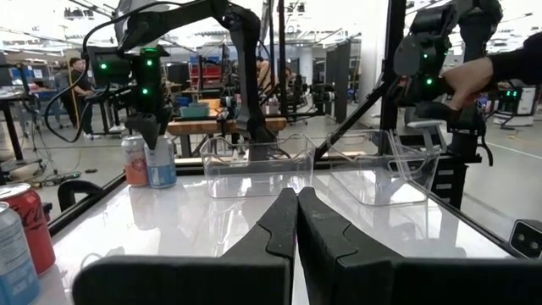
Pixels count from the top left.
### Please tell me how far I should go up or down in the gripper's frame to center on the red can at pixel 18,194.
4.4 inches down

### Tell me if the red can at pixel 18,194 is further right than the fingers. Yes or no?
no

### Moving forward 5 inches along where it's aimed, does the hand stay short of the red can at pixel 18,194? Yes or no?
yes

